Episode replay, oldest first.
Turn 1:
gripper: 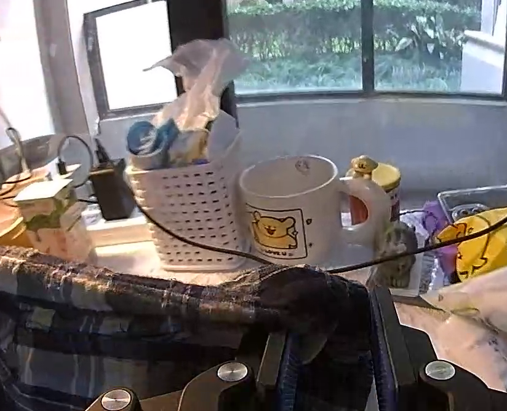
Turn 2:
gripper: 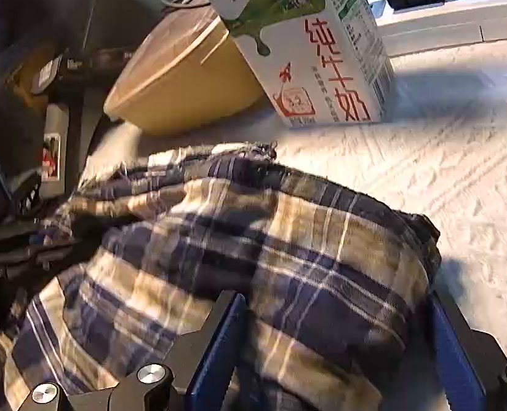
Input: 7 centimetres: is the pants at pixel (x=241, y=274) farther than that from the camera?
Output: Yes.
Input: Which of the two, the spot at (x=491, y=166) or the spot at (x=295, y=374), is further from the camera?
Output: The spot at (x=491, y=166).
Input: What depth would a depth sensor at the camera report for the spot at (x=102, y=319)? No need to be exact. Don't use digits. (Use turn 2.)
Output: Fourteen centimetres.
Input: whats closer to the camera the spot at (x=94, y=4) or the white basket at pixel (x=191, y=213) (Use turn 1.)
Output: The white basket at pixel (x=191, y=213).
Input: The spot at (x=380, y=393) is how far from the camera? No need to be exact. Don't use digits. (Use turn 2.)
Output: Eleven centimetres.
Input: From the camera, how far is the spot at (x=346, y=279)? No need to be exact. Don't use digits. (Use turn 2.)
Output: Eleven centimetres.
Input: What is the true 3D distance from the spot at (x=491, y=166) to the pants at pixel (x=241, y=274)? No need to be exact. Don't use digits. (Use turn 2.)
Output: Eleven centimetres.
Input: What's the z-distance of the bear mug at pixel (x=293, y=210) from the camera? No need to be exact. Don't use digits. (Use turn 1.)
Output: Thirty-three centimetres.
